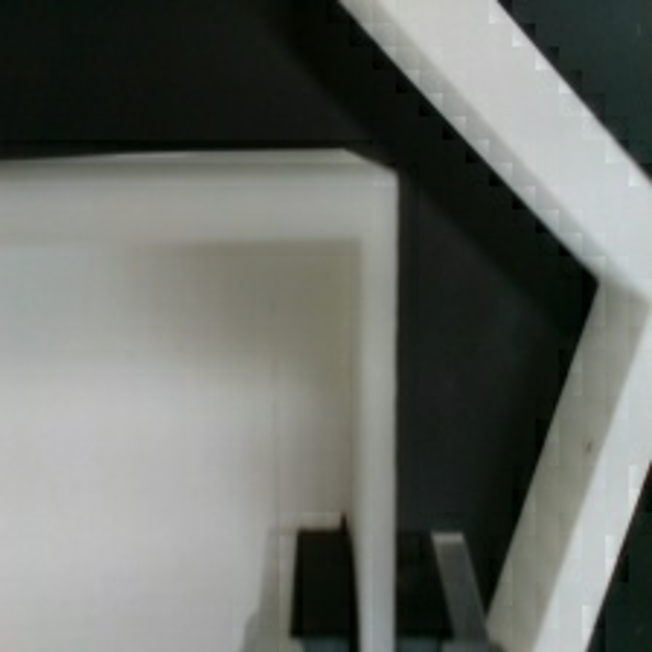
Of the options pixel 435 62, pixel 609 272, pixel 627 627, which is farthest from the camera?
pixel 627 627

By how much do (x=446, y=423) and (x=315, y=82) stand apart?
0.322 feet

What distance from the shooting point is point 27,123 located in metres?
0.167

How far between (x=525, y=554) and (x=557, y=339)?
2.14 inches

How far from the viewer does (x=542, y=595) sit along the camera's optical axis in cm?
18.6

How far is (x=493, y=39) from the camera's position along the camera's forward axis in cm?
15.3

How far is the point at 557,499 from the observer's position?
7.51 inches

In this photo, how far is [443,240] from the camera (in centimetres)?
19.2

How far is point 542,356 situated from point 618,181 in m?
0.054

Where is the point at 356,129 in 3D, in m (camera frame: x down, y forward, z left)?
(-0.043, 0.182, -0.010)

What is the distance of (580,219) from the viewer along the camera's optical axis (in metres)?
0.164

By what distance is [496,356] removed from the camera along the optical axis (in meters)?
0.199

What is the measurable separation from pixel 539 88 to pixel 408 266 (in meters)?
0.060

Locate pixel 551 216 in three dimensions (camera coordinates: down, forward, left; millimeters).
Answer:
(-23, 181, -86)

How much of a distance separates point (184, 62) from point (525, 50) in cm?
12.0

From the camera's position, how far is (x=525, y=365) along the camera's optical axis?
0.201 metres

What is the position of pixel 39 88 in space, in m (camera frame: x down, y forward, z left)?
(-0.047, 0.167, 0.105)

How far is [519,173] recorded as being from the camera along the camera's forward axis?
0.170 metres

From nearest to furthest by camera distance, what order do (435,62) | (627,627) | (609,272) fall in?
(435,62)
(609,272)
(627,627)

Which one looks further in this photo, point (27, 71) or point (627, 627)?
point (627, 627)

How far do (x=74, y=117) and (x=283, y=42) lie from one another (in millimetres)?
78

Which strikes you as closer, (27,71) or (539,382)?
(27,71)

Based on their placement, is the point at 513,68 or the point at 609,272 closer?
the point at 513,68
